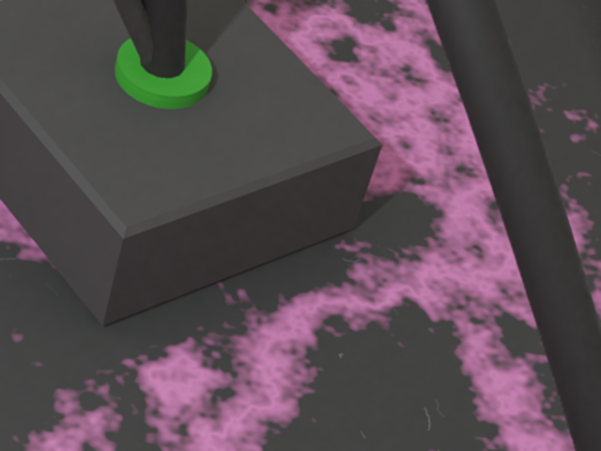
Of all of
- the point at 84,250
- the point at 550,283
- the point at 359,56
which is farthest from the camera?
the point at 359,56

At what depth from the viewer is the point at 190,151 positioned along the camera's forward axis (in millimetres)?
595

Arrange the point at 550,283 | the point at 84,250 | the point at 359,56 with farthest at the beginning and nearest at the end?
the point at 359,56 → the point at 84,250 → the point at 550,283

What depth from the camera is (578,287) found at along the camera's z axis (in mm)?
451

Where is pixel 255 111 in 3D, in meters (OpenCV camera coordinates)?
(-0.013, -0.034, 0.615)

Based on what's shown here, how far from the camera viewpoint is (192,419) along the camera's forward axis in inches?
22.69

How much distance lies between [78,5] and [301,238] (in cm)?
9.9

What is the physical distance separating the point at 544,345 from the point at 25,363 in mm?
176

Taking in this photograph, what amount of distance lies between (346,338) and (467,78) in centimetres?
19.7

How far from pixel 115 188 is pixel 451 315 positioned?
0.387 feet

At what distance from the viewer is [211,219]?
588mm

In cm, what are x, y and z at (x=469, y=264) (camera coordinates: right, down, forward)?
(5.3, 1.2, 64.7)

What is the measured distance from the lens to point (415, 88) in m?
0.70

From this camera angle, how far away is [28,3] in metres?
0.63

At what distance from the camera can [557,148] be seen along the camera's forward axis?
698mm

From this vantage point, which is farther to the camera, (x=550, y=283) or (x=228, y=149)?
(x=228, y=149)

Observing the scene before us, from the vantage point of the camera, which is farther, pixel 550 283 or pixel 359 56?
pixel 359 56

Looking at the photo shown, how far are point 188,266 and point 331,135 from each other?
6.0cm

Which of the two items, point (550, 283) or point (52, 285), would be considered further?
point (52, 285)

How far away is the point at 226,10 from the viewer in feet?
2.12

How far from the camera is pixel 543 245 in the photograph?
1.452 ft

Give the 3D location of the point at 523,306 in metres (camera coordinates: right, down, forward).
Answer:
(0.070, 0.025, 0.639)

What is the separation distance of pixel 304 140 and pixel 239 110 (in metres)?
0.02
